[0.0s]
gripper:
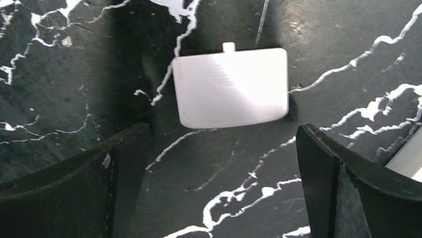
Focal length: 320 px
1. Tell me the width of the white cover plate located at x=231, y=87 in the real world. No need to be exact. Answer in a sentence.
My estimate is 5 cm.
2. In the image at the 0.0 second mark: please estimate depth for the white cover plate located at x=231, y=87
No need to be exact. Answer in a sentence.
I'd estimate 14 cm.
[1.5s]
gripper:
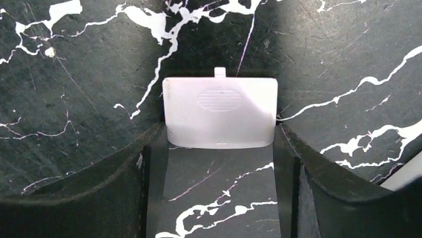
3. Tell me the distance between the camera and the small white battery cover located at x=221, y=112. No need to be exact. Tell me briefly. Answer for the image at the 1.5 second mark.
Around 14 cm.
